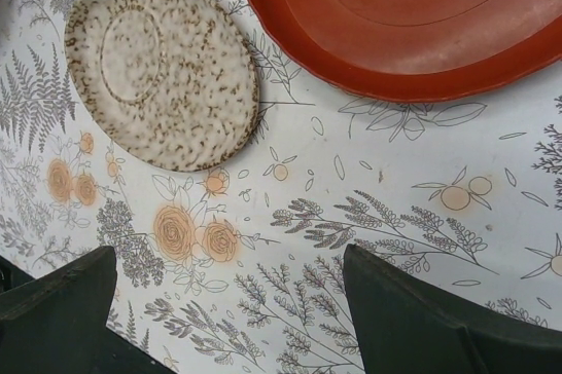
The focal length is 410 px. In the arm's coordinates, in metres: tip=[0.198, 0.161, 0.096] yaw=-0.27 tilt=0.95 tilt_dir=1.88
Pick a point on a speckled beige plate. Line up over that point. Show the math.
Speckled beige plate: at (161, 62)
Going straight down, the gripper lands at: (326, 223)
Gap right in the picture: about -0.115 m
Gap up in the picture: about 0.096 m
Picture right, in the arm's axes = (cos(yaw), sin(yaw)) = (cos(-0.27), sin(-0.27)) = (0.964, -0.267)
Picture up, in the arm's axes = (-sin(yaw), cos(yaw)) = (0.267, 0.964)
Move = gap right * picture right + gap up * picture up = -0.115 * (0.964, -0.267) + 0.096 * (0.267, 0.964) = (-0.085, 0.123) m
Goal = tip + move = (0.198, 0.161) + (-0.085, 0.123) = (0.113, 0.284) m
Length of the move = sqrt((-0.085)^2 + 0.123^2) = 0.150 m
Lined up already (within 0.02 m)? 0.150 >= 0.02, so no
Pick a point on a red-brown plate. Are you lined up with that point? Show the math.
Red-brown plate: at (391, 26)
Going straight down, the gripper lands at: (326, 223)
Gap right in the picture: about 0.031 m
Gap up in the picture: about 0.094 m
Picture right, in the arm's axes = (cos(yaw), sin(yaw)) = (cos(-0.27), sin(-0.27)) = (0.964, -0.267)
Picture up, in the arm's axes = (-sin(yaw), cos(yaw)) = (0.267, 0.964)
Move = gap right * picture right + gap up * picture up = 0.031 * (0.964, -0.267) + 0.094 * (0.267, 0.964) = (0.055, 0.082) m
Goal = tip + move = (0.198, 0.161) + (0.055, 0.082) = (0.253, 0.243) m
Length of the move = sqrt(0.055^2 + 0.082^2) = 0.099 m
Lined up (within 0.02 m)? 0.099 >= 0.02, so no
